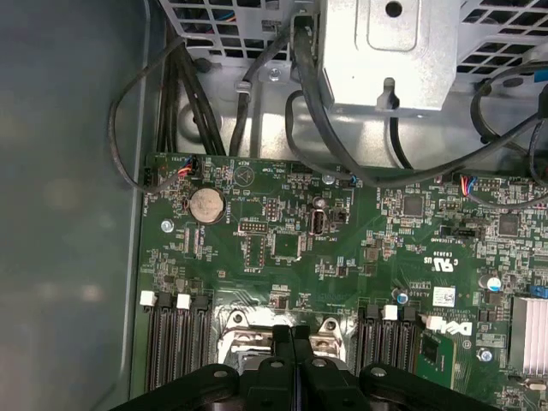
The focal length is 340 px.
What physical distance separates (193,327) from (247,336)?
33 mm

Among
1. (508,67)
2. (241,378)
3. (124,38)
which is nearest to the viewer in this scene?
(241,378)

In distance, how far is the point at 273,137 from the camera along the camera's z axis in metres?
0.219

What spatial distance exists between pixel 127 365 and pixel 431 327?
0.575 ft

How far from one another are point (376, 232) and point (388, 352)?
0.071 metres

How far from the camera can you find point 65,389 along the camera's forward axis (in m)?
0.143

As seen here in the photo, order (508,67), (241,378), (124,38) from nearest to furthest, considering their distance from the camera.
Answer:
(241,378)
(124,38)
(508,67)

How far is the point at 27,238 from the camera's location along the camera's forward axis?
4.41 inches

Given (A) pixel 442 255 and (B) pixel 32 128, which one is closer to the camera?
(B) pixel 32 128

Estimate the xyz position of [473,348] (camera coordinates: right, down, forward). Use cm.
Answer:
(12.0, 8.3, 20.1)

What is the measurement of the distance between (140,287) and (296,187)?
0.366ft

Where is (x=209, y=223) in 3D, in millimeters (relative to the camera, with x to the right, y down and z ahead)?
(-37, 8, 199)

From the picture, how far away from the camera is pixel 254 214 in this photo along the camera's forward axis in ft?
0.669

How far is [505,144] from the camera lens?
184 millimetres

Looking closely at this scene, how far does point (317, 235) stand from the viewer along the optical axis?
0.203m

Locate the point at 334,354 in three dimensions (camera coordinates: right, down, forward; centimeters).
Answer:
(3.6, 8.3, 19.4)

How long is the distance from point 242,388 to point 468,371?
16.5cm

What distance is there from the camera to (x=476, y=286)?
20.1 centimetres

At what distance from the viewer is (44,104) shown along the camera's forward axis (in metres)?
0.116

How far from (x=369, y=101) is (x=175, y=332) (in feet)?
0.542

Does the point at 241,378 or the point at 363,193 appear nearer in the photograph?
the point at 241,378

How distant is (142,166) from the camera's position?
201 mm

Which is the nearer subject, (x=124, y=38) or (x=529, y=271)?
(x=124, y=38)
